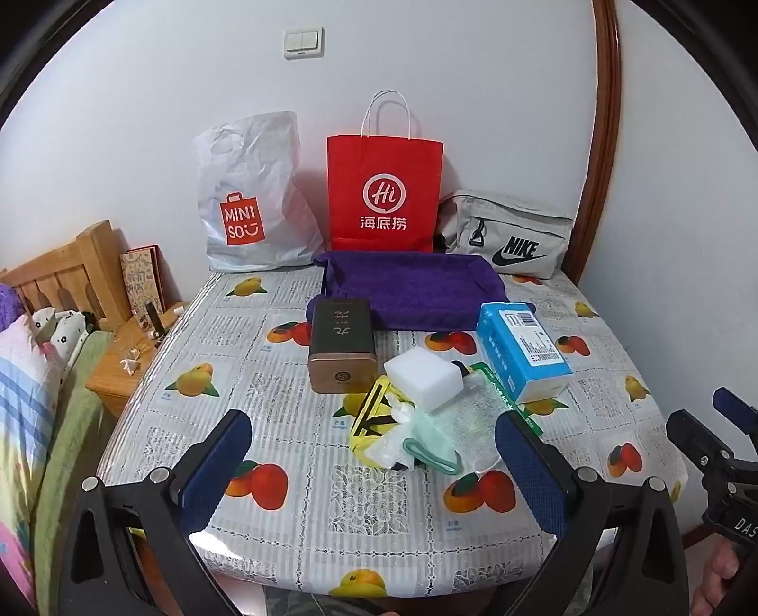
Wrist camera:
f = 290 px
Regardless of distance from the camera, which is larger, the white sponge block at (x=427, y=379) or the Miniso bag at (x=259, y=223)?
the Miniso bag

To place the blue tissue pack at the Miniso bag at (x=259, y=223), which direction across the image would it travel, left or right?
left

Versus the Miniso bag at (x=259, y=223), is the white sponge block at (x=427, y=379) closer or farther in camera depth?
closer

Could you work out how the purple cloth tray at (x=414, y=292) must move to reach the grey Nike bag at (x=525, y=240), in terms of the camera's left/right, up/down and forward/back? No need to be exact.
right: 0.27 m, up: 0.13 m and forward: 0.04 m

To place the grey Nike bag at (x=525, y=240) at the white sponge block at (x=427, y=379), would a person move it down or up in the picture?
down

How does the blue tissue pack compare with the purple cloth tray at (x=414, y=292) in distance from the camera? Answer farther or closer.
closer

To get to the Miniso bag at (x=259, y=223), does the blue tissue pack need to travel up or down in the frame?
up

Pretend the robot grabs the white sponge block at (x=427, y=379) and brings it to the Miniso bag at (x=259, y=223). Does the gripper carry it left or right in the frame?
left

